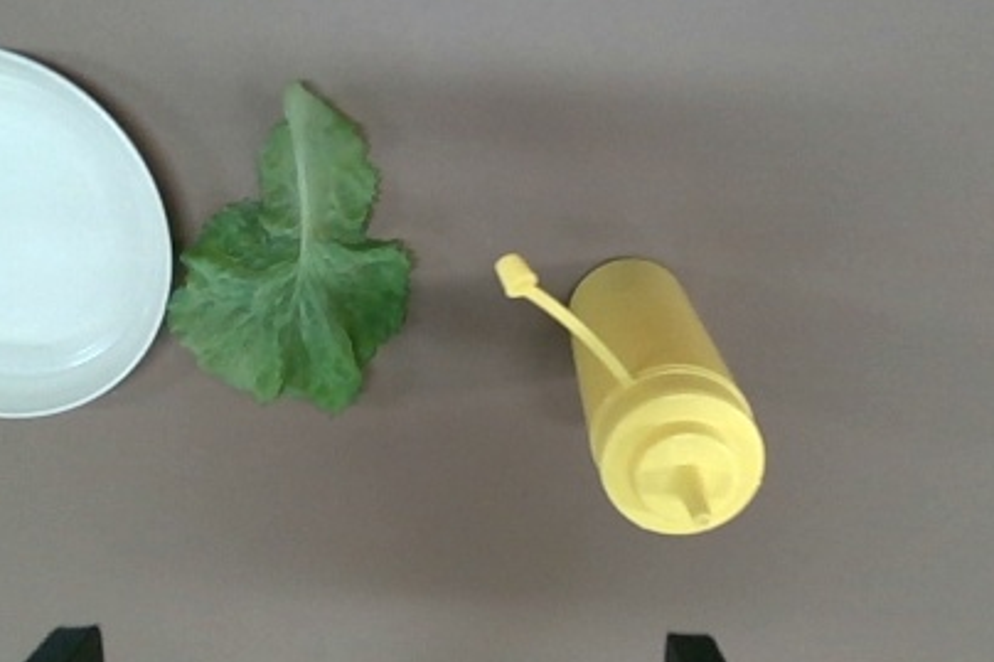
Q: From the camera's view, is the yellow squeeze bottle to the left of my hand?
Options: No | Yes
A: No
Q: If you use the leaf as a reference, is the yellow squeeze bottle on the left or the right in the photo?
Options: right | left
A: right
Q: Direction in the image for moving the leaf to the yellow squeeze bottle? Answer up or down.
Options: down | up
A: down
